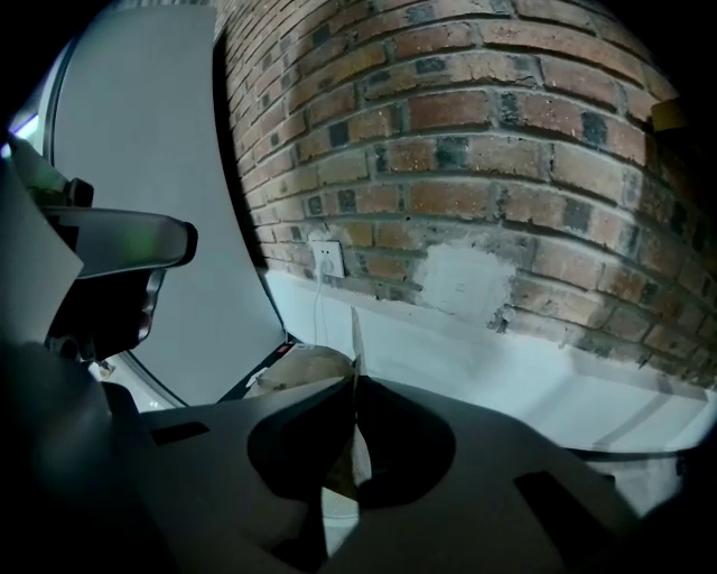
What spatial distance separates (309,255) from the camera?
0.44 metres

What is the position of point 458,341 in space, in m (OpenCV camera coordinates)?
(0.183, 0.088, 0.277)

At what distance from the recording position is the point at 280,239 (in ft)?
1.58

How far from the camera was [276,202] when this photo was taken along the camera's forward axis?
0.41m

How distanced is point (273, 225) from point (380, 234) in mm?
361

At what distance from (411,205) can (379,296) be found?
0.20 meters

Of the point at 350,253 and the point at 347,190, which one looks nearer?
the point at 347,190

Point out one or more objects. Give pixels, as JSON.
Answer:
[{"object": "thin sheet", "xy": [353, 336]}]

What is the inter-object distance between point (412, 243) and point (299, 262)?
344mm

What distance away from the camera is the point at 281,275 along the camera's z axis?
1.891ft

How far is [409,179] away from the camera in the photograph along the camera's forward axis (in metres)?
0.21

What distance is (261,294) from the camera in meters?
0.61

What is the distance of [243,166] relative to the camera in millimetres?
408

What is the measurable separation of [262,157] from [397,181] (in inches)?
15.31

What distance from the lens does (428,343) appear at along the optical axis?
0.31m

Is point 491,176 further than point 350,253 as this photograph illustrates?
No

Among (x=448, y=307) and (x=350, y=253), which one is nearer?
(x=448, y=307)

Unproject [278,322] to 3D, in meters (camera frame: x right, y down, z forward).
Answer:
(-0.358, 0.131, 0.708)
